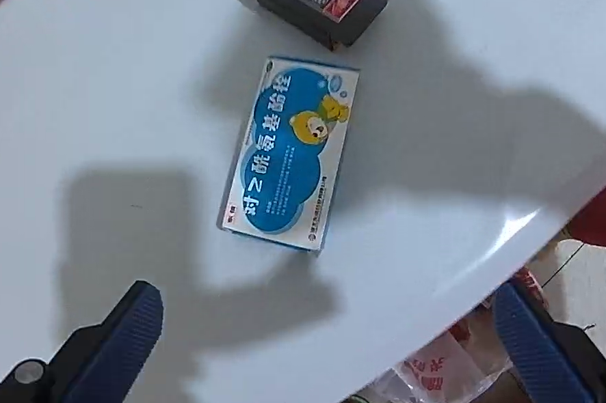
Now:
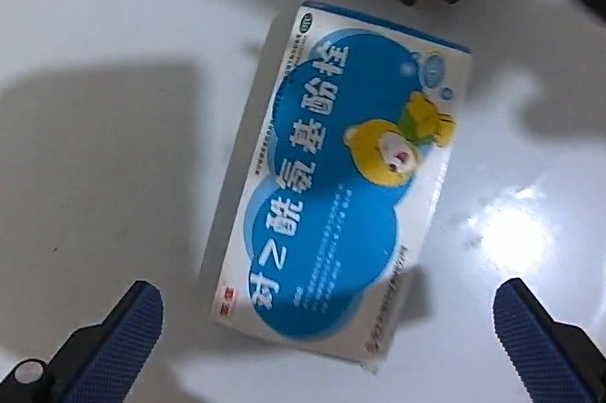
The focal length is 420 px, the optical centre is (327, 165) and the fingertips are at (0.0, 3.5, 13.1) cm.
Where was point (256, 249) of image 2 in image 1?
[246, 183]
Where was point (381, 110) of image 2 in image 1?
[308, 106]
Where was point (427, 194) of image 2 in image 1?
[336, 147]
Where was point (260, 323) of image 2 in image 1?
[249, 225]
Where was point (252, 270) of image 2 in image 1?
[244, 194]
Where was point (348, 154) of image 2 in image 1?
[292, 129]
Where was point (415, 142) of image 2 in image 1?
[327, 120]
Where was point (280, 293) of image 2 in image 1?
[259, 206]
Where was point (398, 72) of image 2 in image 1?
[317, 85]
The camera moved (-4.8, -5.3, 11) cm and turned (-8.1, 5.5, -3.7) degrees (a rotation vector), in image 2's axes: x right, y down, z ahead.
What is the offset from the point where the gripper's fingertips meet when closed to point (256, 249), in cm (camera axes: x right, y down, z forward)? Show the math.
Match in image 1: (246, 183)
Lens distortion: small
With the camera's turn undone = (246, 183) rotated by (8.1, -5.5, 3.7) degrees = (204, 116)
Parallax in y = 116 − 249 = -133 px
Pixels from centre = 116 − 165 = -49 px
Depth = (focal length × move down − pixels from centre × move ahead) ÷ parallax = (420 × (-5.3) − (-49) × 11) ÷ (-133) = (-2226 − (-539)) ÷ (-133) = -1687 ÷ (-133) = 12.7 cm
Right of the camera = (x − centre x) × depth ÷ focal length = (256 − 327) × 12.7 ÷ 420 = -2.1 cm
Down from the camera = (y − centre y) × depth ÷ focal length = (249 − 165) × 12.7 ÷ 420 = 2.5 cm
From the fingertips = (right, down, depth) − fingertips = (-2.1, 2.5, 12.7) − (0.0, 3.5, 13.1) = (-2.1, -1.0, -0.4) cm
Between the fingers? maybe
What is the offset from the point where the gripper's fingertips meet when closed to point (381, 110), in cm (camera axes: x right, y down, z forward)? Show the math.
Match in image 1: (308, 106)
Lens distortion: small
With the camera's turn undone = (308, 106) rotated by (8.1, -5.5, 3.7) degrees = (272, 40)
Parallax in x = 272 − 381 = -109 px
Pixels from centre = 272 − 327 = -55 px
Depth = (focal length × move right − pixels from centre × move ahead) ÷ parallax = (420 × (-4.8) − (-55) × 11) ÷ (-109) = (-2016 − (-605)) ÷ (-109) = -1411 ÷ (-109) = 12.9 cm
Right of the camera = (x − centre x) × depth ÷ focal length = (381 − 327) × 12.9 ÷ 420 = 1.7 cm
Down from the camera = (y − centre y) × depth ÷ focal length = (110 − 165) × 12.9 ÷ 420 = -1.7 cm
From the fingertips = (right, down, depth) − fingertips = (1.7, -1.7, 12.9) − (0.0, 3.5, 13.1) = (1.7, -5.2, -0.2) cm
Between the fingers? no
